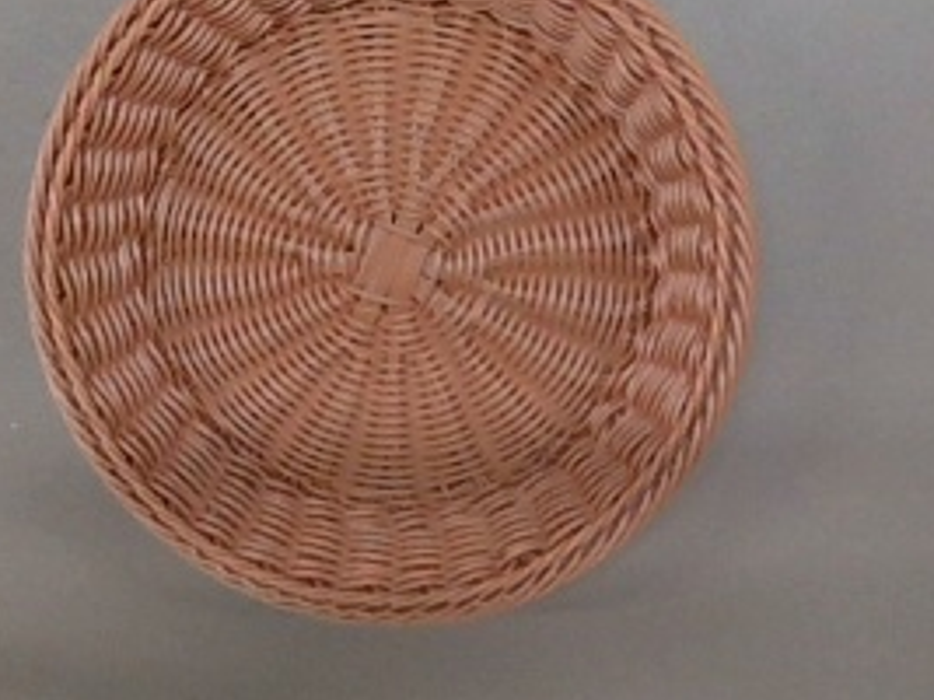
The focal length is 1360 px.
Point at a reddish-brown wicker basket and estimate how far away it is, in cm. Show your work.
Pixel: (393, 239)
Edges: (29, 257), (753, 257)
Size in the image = 753 - 29 = 724 px
Real size ≈ 28.9 cm
Distance from the camera = focal length · real size / size in the image = 1360 · 28.9 / 724 = 54.3 cm
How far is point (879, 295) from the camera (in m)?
0.594
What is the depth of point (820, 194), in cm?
58.6
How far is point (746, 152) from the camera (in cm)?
58.3
